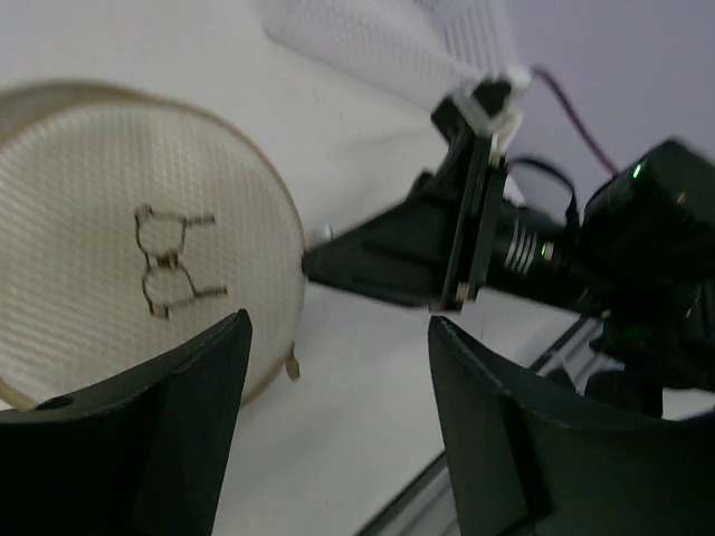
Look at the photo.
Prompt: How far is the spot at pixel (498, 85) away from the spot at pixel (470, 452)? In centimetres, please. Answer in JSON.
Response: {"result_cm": 24.1}

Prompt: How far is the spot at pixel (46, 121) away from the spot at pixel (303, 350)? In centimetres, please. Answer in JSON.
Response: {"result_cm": 25.1}

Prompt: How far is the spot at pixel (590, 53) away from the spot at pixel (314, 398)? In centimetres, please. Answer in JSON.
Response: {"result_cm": 57.1}

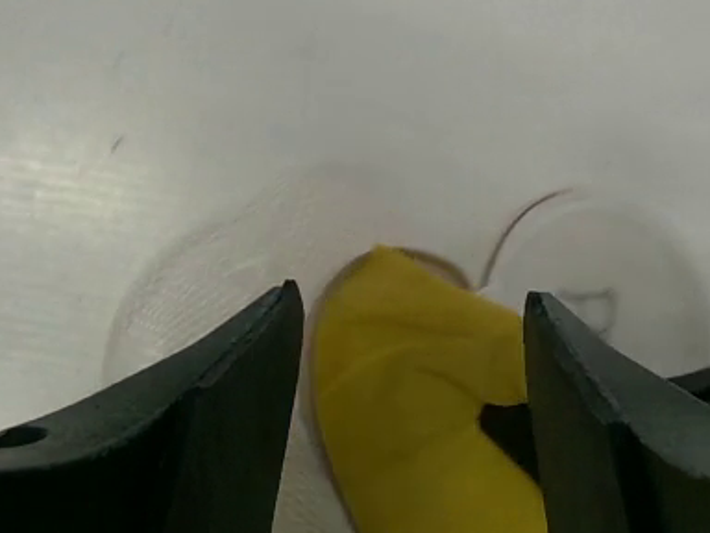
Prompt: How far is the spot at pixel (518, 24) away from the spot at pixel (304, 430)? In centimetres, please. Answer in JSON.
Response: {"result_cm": 24.8}

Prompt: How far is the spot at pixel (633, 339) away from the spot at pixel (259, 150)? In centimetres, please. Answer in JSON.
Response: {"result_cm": 23.1}

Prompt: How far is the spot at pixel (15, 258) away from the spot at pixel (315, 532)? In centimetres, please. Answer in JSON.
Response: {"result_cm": 18.2}

